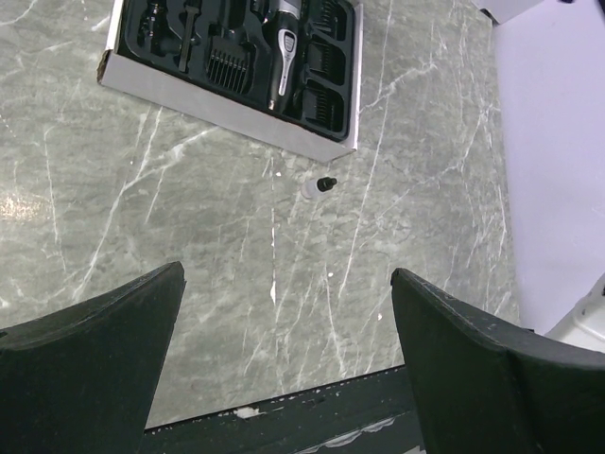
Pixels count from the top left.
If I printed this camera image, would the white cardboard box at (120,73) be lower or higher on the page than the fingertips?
Higher
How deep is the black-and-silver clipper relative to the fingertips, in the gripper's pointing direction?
0.350 m
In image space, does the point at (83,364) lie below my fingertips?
Yes
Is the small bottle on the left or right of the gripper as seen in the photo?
Right
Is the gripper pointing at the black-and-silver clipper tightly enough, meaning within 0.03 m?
No
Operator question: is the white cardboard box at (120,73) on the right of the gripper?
No
